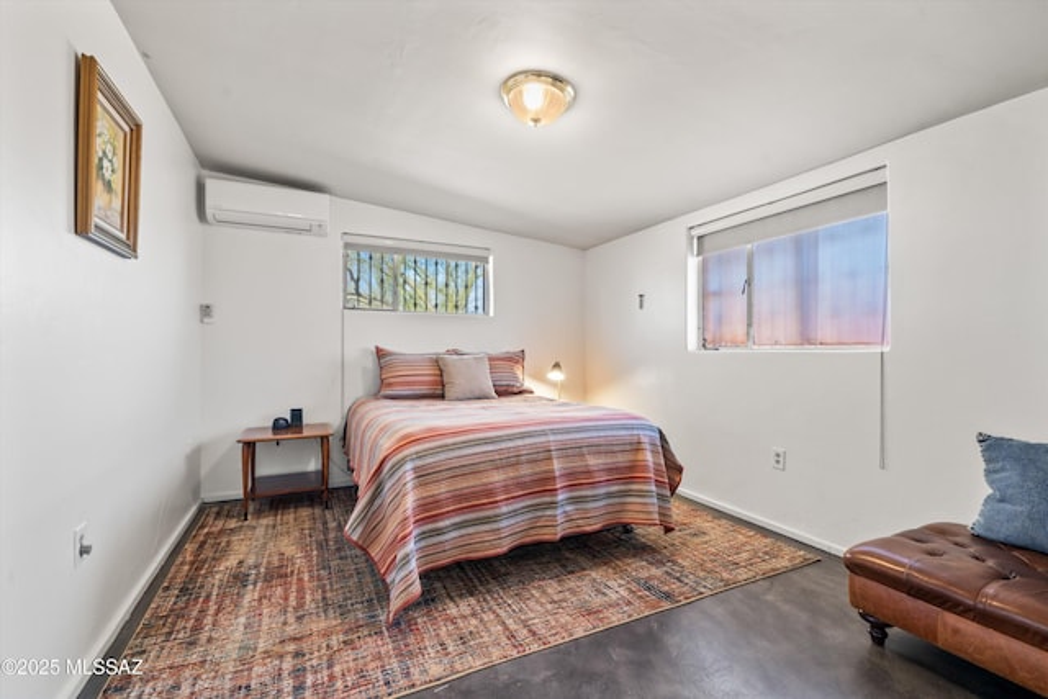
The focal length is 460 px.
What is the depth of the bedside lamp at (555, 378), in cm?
432.8
